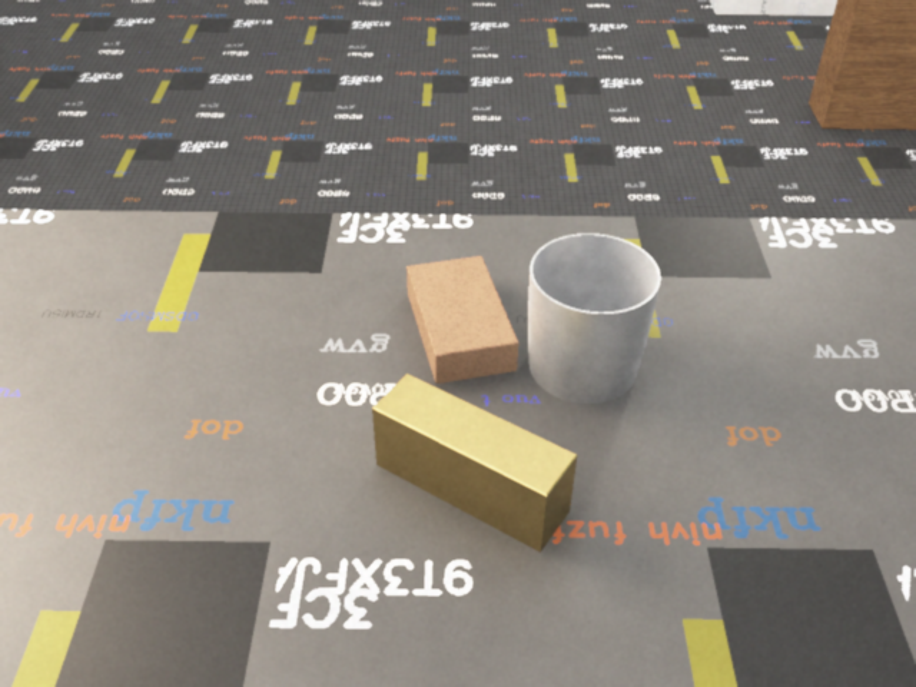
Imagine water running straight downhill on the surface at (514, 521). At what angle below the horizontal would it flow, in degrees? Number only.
90
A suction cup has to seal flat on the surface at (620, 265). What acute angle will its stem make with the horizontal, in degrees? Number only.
1
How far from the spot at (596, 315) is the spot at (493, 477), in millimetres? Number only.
127
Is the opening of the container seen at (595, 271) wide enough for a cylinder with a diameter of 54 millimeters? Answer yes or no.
yes
